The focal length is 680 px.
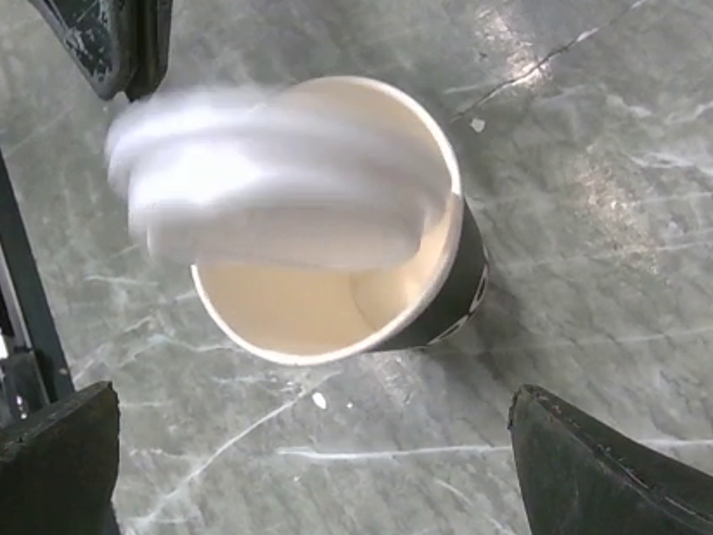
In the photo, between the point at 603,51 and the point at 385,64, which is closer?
the point at 603,51

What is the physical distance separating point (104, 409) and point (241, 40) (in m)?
0.272

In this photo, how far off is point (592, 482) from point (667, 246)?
19.1 centimetres

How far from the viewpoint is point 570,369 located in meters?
0.273

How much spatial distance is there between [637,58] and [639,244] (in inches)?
3.04

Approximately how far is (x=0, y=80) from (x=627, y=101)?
372 millimetres

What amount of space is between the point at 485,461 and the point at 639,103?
15.9cm

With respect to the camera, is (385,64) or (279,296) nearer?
(279,296)

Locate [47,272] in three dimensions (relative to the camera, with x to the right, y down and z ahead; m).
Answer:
(-0.180, 0.003, 0.392)

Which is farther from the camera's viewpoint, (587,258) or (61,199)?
(61,199)

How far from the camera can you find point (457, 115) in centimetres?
31.1

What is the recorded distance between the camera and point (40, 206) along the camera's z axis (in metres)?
0.403

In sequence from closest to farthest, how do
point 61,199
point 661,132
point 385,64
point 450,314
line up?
point 450,314 < point 661,132 < point 385,64 < point 61,199

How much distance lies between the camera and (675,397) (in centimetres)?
25.7

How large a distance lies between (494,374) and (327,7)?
7.78 inches

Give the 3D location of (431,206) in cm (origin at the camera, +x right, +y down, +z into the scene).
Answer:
(2.1, -1.7, 19.2)

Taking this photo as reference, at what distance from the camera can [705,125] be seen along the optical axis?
0.887 ft

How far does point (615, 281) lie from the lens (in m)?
0.273

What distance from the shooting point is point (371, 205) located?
0.597ft

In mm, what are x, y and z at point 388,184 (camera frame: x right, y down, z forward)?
(8, -22, 183)

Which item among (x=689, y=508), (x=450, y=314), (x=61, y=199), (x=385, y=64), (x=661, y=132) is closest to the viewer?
(x=689, y=508)

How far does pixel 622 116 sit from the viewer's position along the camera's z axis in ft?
0.929

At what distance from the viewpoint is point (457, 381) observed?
0.951ft
